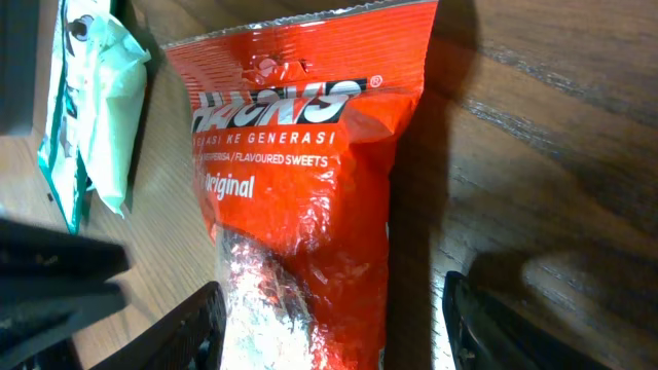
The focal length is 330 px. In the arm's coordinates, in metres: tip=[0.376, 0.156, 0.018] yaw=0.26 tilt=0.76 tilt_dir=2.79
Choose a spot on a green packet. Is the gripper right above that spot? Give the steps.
Green packet: pixel (99, 56)
Where the gripper would land: (325, 305)
Error right in the image ~ -0.184 m
Error up in the image ~ 0.113 m
Image right, in the arm's axes = (cos(yaw), sin(yaw)) = (cos(0.26), sin(0.26)) = (0.966, 0.257)
Image up, in the arm's axes = (-sin(yaw), cos(yaw)) = (-0.257, 0.966)
Move = error right * image right + error up * image up = -0.184 * (0.966, 0.257) + 0.113 * (-0.257, 0.966) = (-0.207, 0.062) m
Target = tip + move = (0.376, 0.156) + (-0.207, 0.062) = (0.169, 0.218) m
Length of the move = sqrt((-0.207)**2 + 0.062**2) = 0.216 m
Lined up (within 0.02 m)? 0.216 >= 0.02, so no
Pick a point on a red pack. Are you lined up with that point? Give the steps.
Red pack: pixel (304, 81)
Where the gripper would land: (325, 305)
Error right in the image ~ -0.016 m
Error up in the image ~ 0.068 m
Image right, in the arm's axes = (cos(yaw), sin(yaw)) = (cos(0.26), sin(0.26)) = (0.966, 0.257)
Image up, in the arm's axes = (-sin(yaw), cos(yaw)) = (-0.257, 0.966)
Move = error right * image right + error up * image up = -0.016 * (0.966, 0.257) + 0.068 * (-0.257, 0.966) = (-0.033, 0.062) m
Target = tip + move = (0.376, 0.156) + (-0.033, 0.062) = (0.343, 0.218) m
Length of the move = sqrt((-0.033)**2 + 0.062**2) = 0.070 m
Lined up (within 0.02 m)? 0.070 >= 0.02, so no
